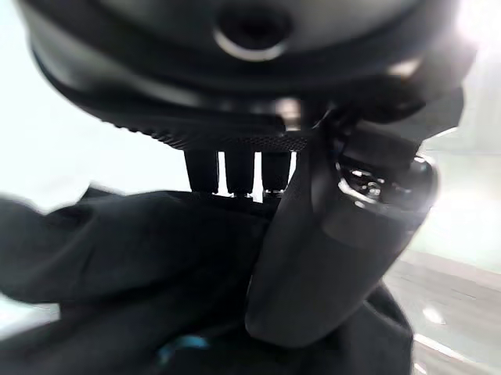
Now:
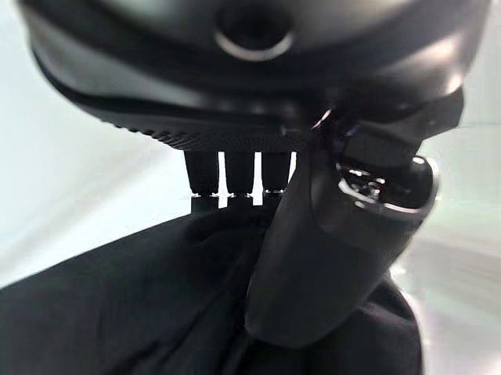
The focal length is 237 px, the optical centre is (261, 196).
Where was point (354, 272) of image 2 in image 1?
on the gripper
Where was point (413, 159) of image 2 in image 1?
on the gripper
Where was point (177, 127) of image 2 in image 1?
on the gripper
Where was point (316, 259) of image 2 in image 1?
on the gripper
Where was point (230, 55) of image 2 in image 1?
on the gripper
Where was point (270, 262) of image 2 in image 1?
on the gripper
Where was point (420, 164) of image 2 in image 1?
on the gripper
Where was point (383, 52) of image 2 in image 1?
on the gripper
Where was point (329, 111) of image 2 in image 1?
on the gripper
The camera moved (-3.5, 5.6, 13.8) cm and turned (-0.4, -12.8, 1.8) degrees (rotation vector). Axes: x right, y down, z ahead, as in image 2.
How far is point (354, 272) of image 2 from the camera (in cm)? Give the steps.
Match in image 1: it moves with the camera, so can't triangulate
Estimated depth ≈ 6.9 cm
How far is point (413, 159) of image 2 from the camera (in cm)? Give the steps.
Match in image 1: it moves with the camera, so can't triangulate
Estimated depth ≈ 6.4 cm
